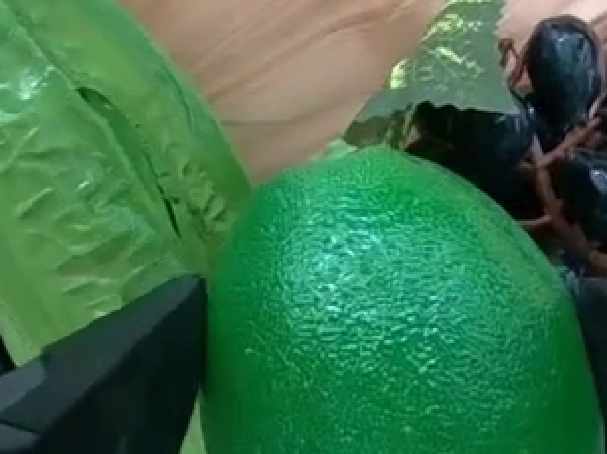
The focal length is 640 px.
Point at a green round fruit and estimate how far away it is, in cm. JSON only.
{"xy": [402, 419], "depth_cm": 8.9}
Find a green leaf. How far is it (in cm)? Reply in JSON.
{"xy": [449, 74], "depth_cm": 13.5}
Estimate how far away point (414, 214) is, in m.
0.098
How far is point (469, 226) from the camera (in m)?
0.100
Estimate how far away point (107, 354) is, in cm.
7.5
